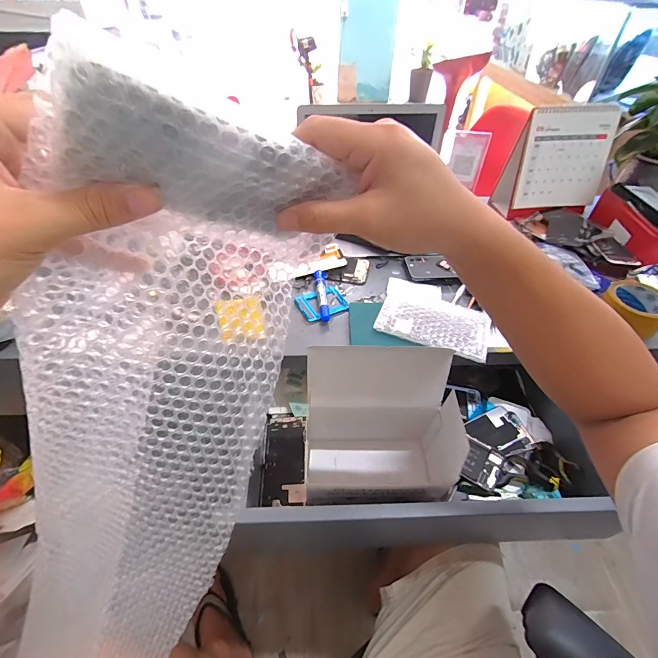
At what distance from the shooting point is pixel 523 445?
0.594 m

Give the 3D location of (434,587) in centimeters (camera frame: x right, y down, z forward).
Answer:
(15.5, 38.1, 51.4)

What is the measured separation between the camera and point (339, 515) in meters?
0.438

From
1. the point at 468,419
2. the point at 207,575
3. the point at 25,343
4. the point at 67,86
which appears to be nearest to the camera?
the point at 67,86

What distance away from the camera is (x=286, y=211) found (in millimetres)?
250

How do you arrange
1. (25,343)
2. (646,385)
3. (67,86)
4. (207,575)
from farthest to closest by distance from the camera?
(207,575)
(646,385)
(25,343)
(67,86)

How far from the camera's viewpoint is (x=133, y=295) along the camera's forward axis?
9.05 inches

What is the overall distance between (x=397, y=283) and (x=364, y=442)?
30.0 cm

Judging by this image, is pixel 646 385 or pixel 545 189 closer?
pixel 646 385

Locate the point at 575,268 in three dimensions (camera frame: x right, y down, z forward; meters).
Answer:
(0.471, -0.116, 0.668)

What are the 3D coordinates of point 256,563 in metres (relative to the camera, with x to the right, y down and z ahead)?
(-0.195, 0.630, 0.939)

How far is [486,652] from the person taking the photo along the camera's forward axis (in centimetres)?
46.4

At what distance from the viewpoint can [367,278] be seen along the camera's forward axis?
2.255 ft

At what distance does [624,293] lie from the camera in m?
0.621

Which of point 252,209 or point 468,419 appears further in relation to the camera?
point 468,419

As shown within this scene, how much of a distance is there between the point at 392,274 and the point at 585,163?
0.551 metres

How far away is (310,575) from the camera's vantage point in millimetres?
889

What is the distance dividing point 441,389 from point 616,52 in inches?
99.85

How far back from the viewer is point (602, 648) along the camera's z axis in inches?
16.02

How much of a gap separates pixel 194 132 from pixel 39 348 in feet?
0.529

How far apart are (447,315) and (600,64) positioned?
2.471 metres

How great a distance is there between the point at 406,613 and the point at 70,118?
26.29 inches
